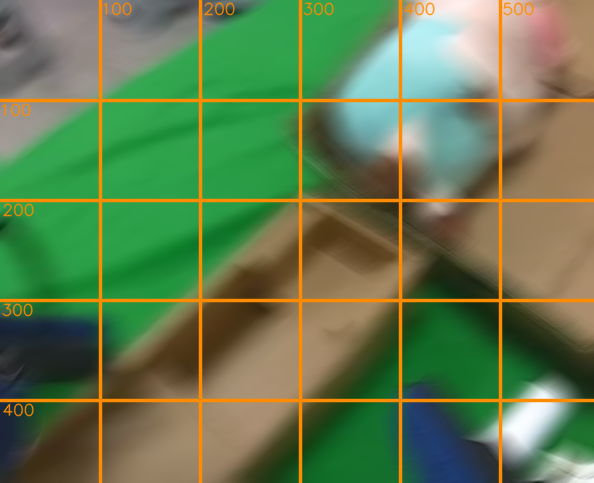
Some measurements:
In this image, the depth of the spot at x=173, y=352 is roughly 28.4 cm.
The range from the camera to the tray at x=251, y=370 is 29.9 cm.
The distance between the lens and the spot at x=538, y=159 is 32.8 cm.
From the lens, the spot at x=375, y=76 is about 30.6 cm away.
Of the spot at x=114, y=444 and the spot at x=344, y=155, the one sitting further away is the spot at x=344, y=155.
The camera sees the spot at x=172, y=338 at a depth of 28.1 cm.
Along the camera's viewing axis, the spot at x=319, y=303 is 31.5 cm out.
